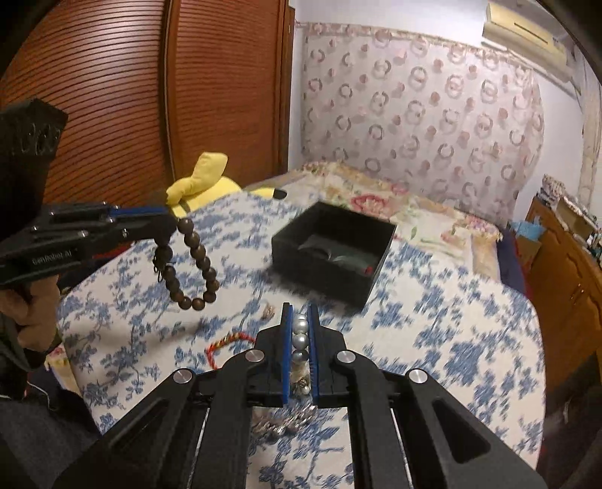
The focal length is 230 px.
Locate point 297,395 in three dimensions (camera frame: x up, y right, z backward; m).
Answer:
(-0.125, -0.002, -0.177)

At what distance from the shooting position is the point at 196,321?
0.24 meters

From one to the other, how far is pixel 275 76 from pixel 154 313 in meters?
1.36

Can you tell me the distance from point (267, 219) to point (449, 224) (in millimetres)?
1059

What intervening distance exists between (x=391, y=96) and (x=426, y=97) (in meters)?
0.31

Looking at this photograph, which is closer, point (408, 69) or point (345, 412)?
point (345, 412)

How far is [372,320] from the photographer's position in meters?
0.25

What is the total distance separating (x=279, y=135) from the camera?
52.00 inches

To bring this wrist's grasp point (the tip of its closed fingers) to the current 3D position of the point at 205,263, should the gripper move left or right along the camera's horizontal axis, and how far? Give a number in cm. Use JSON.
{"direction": "left", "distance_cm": 8.0}

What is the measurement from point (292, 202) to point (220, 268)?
30.41 inches

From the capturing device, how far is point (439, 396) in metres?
0.05

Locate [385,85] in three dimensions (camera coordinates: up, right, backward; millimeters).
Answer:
(1458, 744, -1510)

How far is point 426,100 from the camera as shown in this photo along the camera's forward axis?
140.2 cm

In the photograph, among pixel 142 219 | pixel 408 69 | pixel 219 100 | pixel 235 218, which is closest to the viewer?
pixel 142 219

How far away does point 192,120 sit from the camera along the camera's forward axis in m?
0.77

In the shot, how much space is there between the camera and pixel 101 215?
127mm

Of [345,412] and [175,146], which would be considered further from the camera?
[175,146]

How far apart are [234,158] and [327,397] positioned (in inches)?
47.16

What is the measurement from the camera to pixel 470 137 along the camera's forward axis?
1355mm

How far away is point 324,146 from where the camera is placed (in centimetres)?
214.1

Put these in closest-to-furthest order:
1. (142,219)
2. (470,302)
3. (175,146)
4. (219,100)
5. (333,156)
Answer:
(142,219) → (470,302) → (175,146) → (219,100) → (333,156)

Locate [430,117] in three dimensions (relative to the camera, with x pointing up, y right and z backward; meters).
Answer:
(1.150, 1.100, -1.470)

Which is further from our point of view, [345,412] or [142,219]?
[345,412]

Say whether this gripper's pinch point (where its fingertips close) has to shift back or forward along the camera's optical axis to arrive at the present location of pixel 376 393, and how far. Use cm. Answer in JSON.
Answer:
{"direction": "back", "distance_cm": 6.9}

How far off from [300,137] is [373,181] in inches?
47.43

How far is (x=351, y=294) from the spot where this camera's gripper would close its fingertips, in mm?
138

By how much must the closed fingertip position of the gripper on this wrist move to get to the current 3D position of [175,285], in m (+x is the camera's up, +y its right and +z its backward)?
(0.010, -0.107, -0.047)
